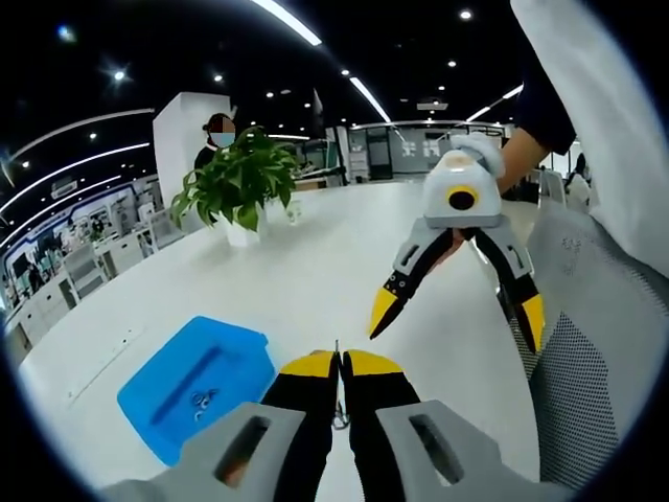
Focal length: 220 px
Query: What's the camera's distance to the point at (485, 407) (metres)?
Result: 0.128 m.
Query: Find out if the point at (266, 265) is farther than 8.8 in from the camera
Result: Yep.
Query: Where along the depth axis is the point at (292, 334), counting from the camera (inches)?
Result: 10.6 in.
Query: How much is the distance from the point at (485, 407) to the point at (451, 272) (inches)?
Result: 10.0 in.
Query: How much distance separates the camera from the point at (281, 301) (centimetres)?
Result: 34.2 cm.
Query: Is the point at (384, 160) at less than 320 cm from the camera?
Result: Nope.
